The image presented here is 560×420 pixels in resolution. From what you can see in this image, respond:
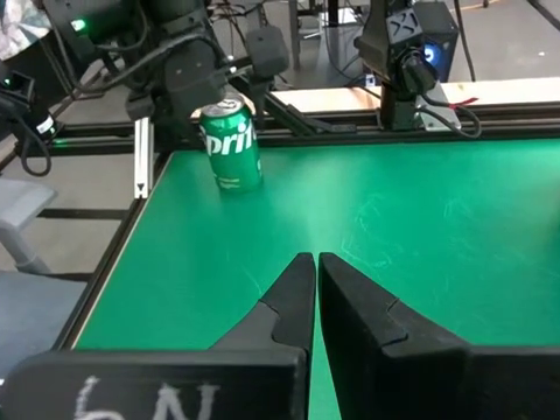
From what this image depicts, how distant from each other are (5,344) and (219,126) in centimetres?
45.8

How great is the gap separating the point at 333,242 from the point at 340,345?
0.358 metres

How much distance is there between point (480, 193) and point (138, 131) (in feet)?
1.544

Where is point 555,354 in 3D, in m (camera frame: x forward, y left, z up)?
(0.035, -0.026, -0.013)

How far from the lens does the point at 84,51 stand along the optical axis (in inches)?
13.61

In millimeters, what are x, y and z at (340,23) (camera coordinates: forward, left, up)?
(2943, -472, 1459)

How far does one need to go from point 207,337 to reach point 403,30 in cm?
41.9

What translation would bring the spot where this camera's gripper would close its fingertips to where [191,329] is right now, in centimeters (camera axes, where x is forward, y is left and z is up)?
(26.9, 9.9, -10.1)

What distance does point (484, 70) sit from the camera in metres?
2.335

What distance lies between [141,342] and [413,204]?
341 millimetres

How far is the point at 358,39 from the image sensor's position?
513mm

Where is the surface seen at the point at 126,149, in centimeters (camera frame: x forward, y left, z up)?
(64.1, 25.8, 10.1)

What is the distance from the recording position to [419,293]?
0.376 metres

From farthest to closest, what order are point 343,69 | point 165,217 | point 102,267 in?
point 343,69 > point 165,217 > point 102,267

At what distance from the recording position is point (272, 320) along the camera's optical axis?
0.220 ft

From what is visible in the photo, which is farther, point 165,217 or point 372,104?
point 372,104

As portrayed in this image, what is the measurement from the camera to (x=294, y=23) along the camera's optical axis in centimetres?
270.6

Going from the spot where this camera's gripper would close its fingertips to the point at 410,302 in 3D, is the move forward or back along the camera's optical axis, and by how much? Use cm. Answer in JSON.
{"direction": "forward", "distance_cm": 26.1}

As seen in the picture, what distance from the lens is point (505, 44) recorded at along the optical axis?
255.3 cm

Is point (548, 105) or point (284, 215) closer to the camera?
point (284, 215)

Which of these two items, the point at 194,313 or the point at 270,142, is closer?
the point at 194,313

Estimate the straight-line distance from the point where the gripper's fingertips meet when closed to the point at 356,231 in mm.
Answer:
345

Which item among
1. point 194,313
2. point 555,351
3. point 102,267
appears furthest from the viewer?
point 102,267

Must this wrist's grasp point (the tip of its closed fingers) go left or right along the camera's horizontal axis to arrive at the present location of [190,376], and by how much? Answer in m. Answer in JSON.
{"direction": "left", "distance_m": 0.020}

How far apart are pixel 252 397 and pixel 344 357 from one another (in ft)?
0.158

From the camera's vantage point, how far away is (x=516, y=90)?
60.8 cm

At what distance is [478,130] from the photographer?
52.6cm
